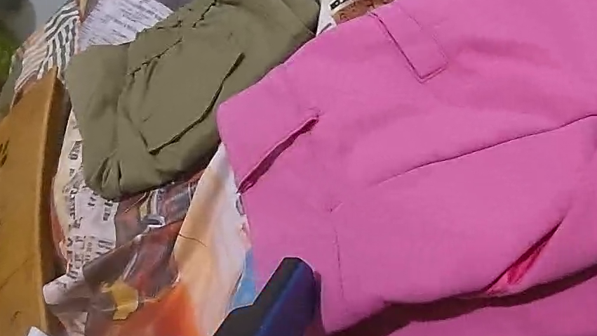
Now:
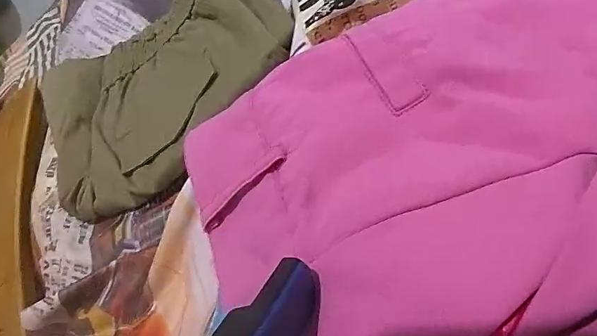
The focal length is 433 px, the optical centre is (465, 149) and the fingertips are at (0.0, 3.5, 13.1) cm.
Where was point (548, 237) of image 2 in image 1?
[564, 182]
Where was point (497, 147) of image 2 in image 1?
[514, 110]
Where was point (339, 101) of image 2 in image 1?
[368, 70]
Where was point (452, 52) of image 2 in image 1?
[472, 27]
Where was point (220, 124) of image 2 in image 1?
[254, 92]
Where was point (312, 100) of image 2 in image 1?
[342, 69]
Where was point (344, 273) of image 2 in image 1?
[368, 218]
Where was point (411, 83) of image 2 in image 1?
[434, 53]
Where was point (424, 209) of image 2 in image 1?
[447, 161]
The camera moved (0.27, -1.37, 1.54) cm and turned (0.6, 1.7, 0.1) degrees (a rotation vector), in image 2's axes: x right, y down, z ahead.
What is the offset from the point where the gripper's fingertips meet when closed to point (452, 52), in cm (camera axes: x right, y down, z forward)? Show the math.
In image 1: (472, 27)
Lens distortion: too large to triangulate
Estimated depth ≈ 17.0 cm
Right of the camera = (x - centre x) * depth / focal length = (452 - 465) * 17.0 / 433 = -0.5 cm
Down from the camera = (y - centre y) * depth / focal length = (52 - 149) * 17.0 / 433 = -3.8 cm
Offset = (right, down, depth) - fingertips = (-0.5, -3.8, 17.0) - (0.0, 3.5, 13.1) = (-0.5, -7.3, 3.9) cm
Would the fingertips close on that exact spot? no
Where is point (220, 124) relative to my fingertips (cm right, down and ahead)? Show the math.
In image 1: (254, 92)
Lens distortion: too large to triangulate
Estimated depth ≈ 17.4 cm
Right of the camera ≈ -11.1 cm
Down from the camera ≈ -1.1 cm
Offset = (right, down, depth) - fingertips = (-11.1, -1.1, 17.4) - (0.0, 3.5, 13.1) = (-11.1, -4.6, 4.3) cm
Would the fingertips close on that exact spot? no
